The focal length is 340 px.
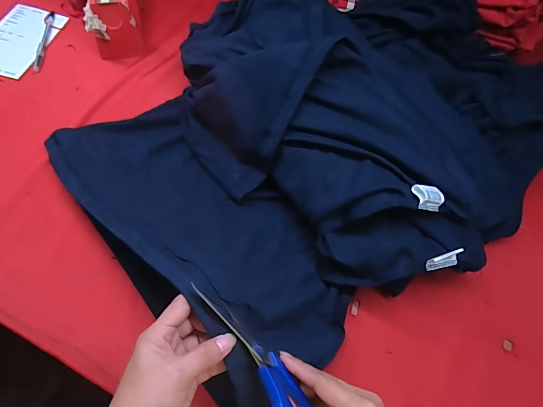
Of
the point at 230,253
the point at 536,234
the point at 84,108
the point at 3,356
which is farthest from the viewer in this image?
the point at 3,356

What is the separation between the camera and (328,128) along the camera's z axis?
39.7 centimetres

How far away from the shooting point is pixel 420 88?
0.430 metres

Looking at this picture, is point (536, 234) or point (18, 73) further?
point (18, 73)

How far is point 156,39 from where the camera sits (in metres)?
0.611

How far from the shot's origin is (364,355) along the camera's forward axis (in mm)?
405

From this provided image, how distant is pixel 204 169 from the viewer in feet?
1.581

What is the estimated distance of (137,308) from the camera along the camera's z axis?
0.405 m

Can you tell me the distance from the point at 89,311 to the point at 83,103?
0.334m

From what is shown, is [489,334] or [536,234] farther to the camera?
[536,234]

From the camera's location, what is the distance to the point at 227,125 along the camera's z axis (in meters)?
0.458

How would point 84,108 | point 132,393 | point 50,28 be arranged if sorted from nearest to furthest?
1. point 132,393
2. point 84,108
3. point 50,28

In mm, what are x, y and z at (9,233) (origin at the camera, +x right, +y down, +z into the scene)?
(-338, 39, 424)

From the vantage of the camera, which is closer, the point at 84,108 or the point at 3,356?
the point at 84,108

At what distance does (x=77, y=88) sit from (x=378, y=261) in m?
0.531

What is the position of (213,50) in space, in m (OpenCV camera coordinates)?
(-0.076, -0.200, 0.450)

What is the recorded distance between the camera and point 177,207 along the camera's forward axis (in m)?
0.418

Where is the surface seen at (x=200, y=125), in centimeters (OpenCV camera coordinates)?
(-10.3, -11.1, 48.9)

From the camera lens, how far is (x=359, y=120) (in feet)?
1.289

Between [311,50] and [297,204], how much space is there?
0.586ft

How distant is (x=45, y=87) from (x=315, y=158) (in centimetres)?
46.5

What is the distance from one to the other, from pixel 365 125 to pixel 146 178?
294 mm

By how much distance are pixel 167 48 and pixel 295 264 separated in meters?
0.451
